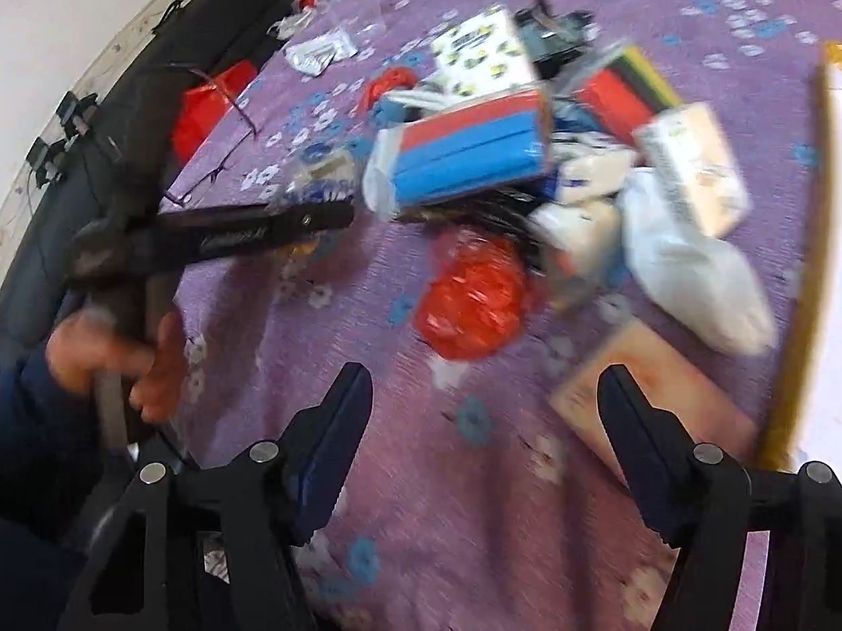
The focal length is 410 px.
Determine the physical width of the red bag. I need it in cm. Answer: 6.0
